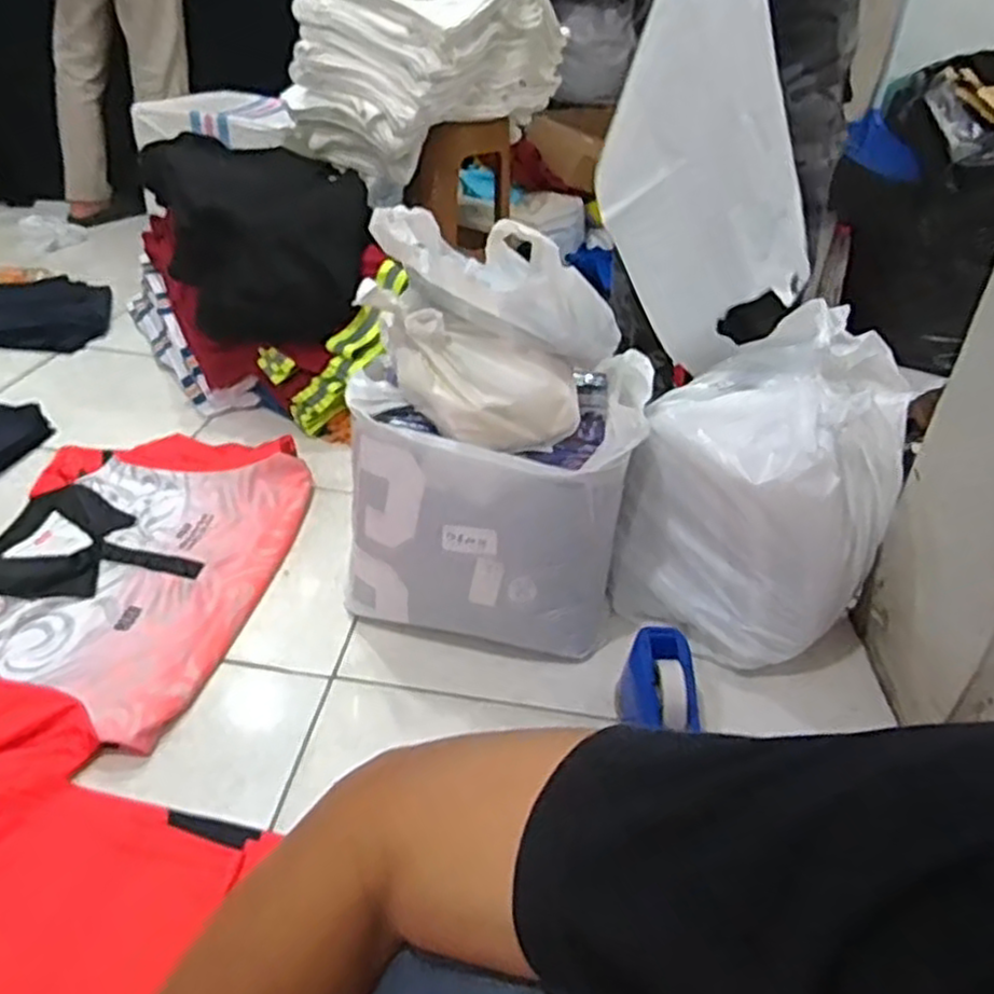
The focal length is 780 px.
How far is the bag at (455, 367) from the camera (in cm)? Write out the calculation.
Edges: (357, 301), (578, 404)
True span ~ 27.7 cm
Span in pixels = sqrt((578 - 357)**2 + (404 - 301)**2) = 244 px
Distance from the camera = focal length * true span / span in pixels = 780 * 27.7 / 244 = 88.5 cm
